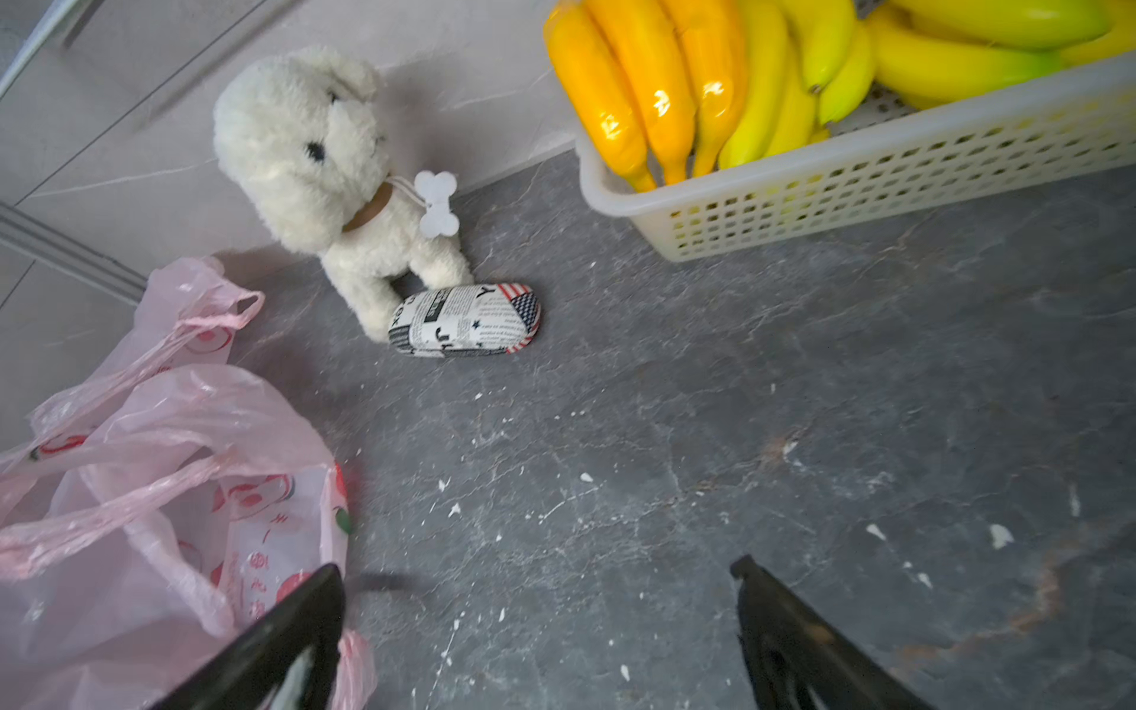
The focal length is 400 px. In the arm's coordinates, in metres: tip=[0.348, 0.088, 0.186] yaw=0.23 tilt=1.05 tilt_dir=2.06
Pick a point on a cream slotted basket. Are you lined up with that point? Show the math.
Cream slotted basket: pixel (861, 184)
Where the gripper would land if lowered vertically: (671, 596)
Gap right in the image ~ 0.145 m
Gap up in the image ~ 0.190 m
Image right, in the arm's axes = (cos(yaw), sin(yaw)) = (cos(0.23), sin(0.23)) = (0.974, 0.228)
Image up, in the arm's axes = (-sin(yaw), cos(yaw)) = (-0.228, 0.974)
Move = gap right * image right + gap up * image up = 0.145 * (0.974, 0.228) + 0.190 * (-0.228, 0.974) = (0.098, 0.218) m
Target = tip + move = (0.348, 0.088) + (0.098, 0.218) = (0.446, 0.306) m
Length of the move = sqrt(0.098**2 + 0.218**2) = 0.239 m
Lined up (within 0.02 m)? 0.239 >= 0.02, so no
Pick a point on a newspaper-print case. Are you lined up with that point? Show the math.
Newspaper-print case: pixel (464, 320)
Where the gripper would land if lowered vertically: (671, 596)
Gap right in the image ~ -0.138 m
Gap up in the image ~ 0.191 m
Image right, in the arm's axes = (cos(yaw), sin(yaw)) = (cos(0.23), sin(0.23)) = (0.974, 0.228)
Image up, in the arm's axes = (-sin(yaw), cos(yaw)) = (-0.228, 0.974)
Move = gap right * image right + gap up * image up = -0.138 * (0.974, 0.228) + 0.191 * (-0.228, 0.974) = (-0.178, 0.155) m
Target = tip + move = (0.348, 0.088) + (-0.178, 0.155) = (0.170, 0.243) m
Length of the move = sqrt((-0.178)**2 + 0.155**2) = 0.236 m
Lined up (within 0.02 m)? 0.236 >= 0.02, so no
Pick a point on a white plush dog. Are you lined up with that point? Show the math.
White plush dog: pixel (332, 173)
Where the gripper would land if lowered vertically: (671, 596)
Gap right in the image ~ -0.172 m
Gap up in the image ~ 0.243 m
Image right, in the arm's axes = (cos(yaw), sin(yaw)) = (cos(0.23), sin(0.23)) = (0.974, 0.228)
Image up, in the arm's axes = (-sin(yaw), cos(yaw)) = (-0.228, 0.974)
Move = gap right * image right + gap up * image up = -0.172 * (0.974, 0.228) + 0.243 * (-0.228, 0.974) = (-0.223, 0.197) m
Target = tip + move = (0.348, 0.088) + (-0.223, 0.197) = (0.125, 0.285) m
Length of the move = sqrt((-0.223)**2 + 0.197**2) = 0.298 m
Lined up (within 0.02 m)? 0.298 >= 0.02, so no
